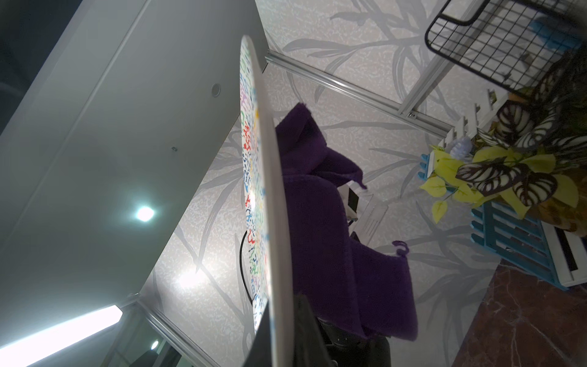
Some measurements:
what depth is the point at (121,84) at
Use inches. 53.7 inches.
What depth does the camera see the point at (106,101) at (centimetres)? 133.7 centimetres.
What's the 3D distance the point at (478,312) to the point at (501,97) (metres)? 0.496 metres.
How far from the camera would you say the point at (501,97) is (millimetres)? 358 millimetres.
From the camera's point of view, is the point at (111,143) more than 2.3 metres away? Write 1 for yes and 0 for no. 0
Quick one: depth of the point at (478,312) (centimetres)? 53.0 centimetres.
